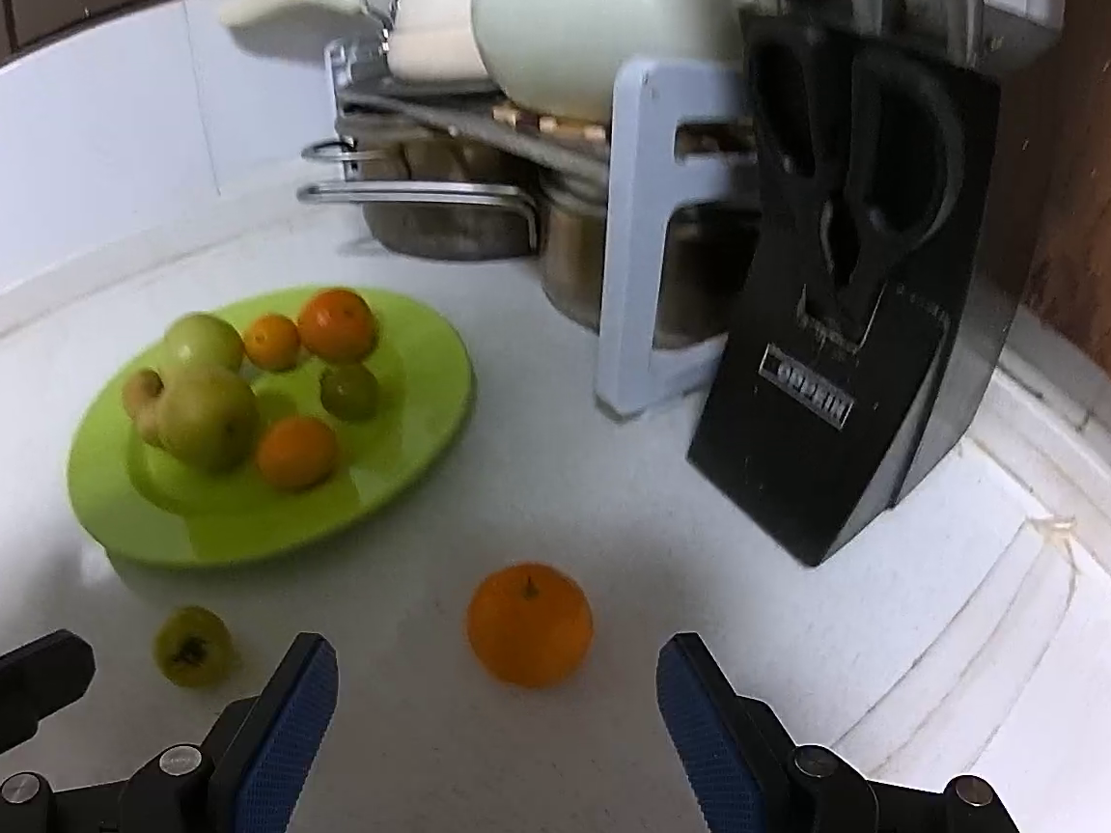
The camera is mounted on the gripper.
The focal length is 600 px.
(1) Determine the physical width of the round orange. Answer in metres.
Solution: 0.040 meters
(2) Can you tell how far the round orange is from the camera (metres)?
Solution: 0.177 meters
